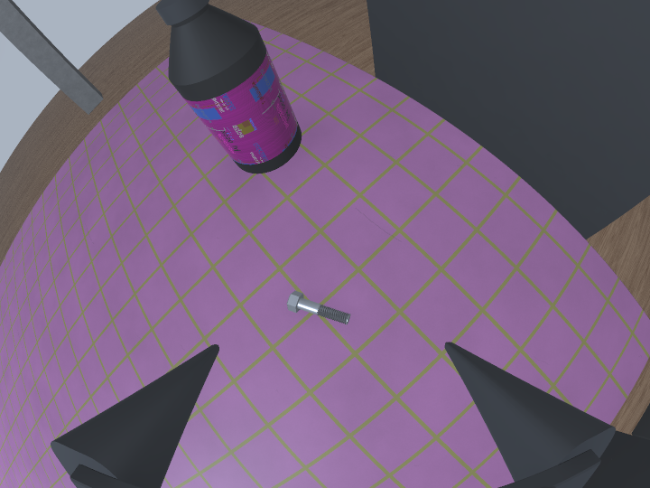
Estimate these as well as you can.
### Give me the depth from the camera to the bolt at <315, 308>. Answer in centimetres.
The camera is 19.6 cm from the bolt at <315, 308>.

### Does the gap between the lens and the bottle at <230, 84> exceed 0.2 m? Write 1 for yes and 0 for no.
0

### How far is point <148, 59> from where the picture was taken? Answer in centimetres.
Its depth is about 195.8 cm.

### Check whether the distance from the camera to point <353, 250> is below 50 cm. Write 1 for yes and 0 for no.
1

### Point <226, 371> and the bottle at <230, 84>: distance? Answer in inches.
Somewhere around 7.8 in.

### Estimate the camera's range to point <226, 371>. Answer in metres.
Point <226, 371> sits about 0.203 m away.

